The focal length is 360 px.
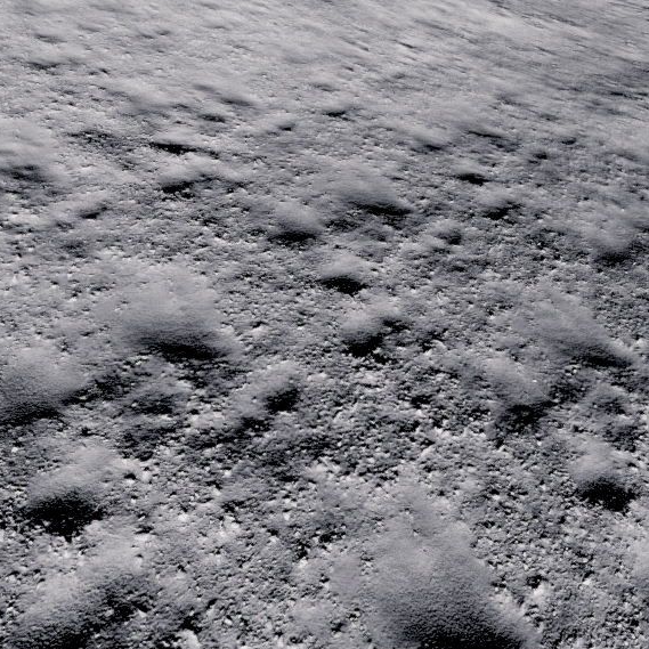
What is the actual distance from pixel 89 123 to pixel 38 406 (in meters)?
5.21

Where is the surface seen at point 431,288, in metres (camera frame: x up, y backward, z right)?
(0.58, -5.66, 1.67)

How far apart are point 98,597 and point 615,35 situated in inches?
832

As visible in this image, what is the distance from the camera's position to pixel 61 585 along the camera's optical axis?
10.6 feet

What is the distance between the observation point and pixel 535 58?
11.2 meters

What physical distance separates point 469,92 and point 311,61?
13.7 ft

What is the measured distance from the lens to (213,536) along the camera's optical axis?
3.58 m

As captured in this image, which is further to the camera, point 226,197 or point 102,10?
point 102,10

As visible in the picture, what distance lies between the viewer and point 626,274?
6.49m

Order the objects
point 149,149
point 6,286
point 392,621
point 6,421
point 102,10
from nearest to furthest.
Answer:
point 392,621, point 6,421, point 6,286, point 149,149, point 102,10

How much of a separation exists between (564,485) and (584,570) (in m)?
0.82

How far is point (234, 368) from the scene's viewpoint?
4.49 meters

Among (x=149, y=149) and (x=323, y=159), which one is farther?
(x=323, y=159)

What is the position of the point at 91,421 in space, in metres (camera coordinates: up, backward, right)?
(-1.03, -3.95, -2.49)

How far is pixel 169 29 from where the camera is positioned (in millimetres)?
8350

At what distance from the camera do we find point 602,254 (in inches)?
263

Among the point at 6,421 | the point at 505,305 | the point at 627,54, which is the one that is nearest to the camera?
the point at 6,421

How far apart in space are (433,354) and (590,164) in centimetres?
702

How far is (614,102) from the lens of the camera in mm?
10348

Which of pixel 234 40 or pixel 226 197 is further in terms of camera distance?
pixel 234 40

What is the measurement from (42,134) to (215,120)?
2918 mm

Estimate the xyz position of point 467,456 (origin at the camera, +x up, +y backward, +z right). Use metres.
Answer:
(-1.54, -4.36, 1.68)

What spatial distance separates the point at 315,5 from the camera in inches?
410
